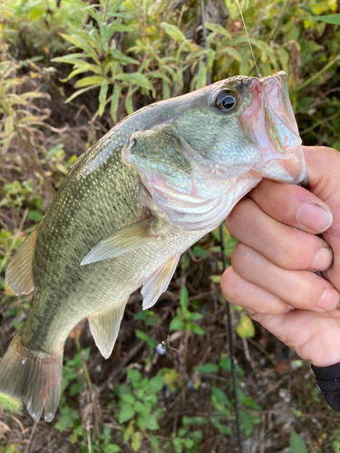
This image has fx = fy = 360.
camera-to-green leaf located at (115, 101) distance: 26 cm
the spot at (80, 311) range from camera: 22 cm
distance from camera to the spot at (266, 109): 15 cm
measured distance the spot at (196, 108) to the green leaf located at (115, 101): 12 cm
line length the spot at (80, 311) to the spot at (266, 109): 15 cm
